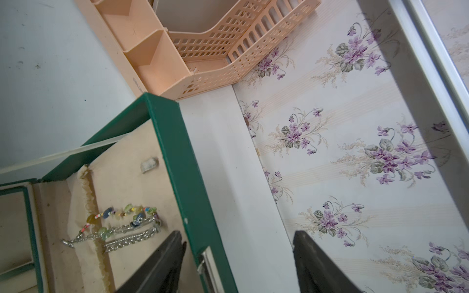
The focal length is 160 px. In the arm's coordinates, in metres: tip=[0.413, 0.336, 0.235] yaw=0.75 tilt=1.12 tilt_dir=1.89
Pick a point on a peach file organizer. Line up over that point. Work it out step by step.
Peach file organizer: pixel (175, 65)
Spot straight below the gripper: (221, 239)
Error right in the picture ~ -0.028 m
Error up in the picture ~ 0.259 m
Picture right, in the arm's axes = (cos(yaw), sin(yaw)) = (cos(0.75), sin(0.75)) = (0.732, 0.682)
Picture up, in the arm's axes = (-sin(yaw), cos(yaw)) = (-0.682, 0.732)
Move = error right * picture right + error up * picture up = -0.028 * (0.732, 0.682) + 0.259 * (-0.682, 0.732) = (-0.197, 0.170) m
Goal = tip + move = (0.413, 0.336) + (-0.197, 0.170) = (0.216, 0.506) m
Length of the move = sqrt((-0.197)**2 + 0.170**2) = 0.260 m
Lined up to begin with (within 0.02 m)? 0.260 >= 0.02, so no
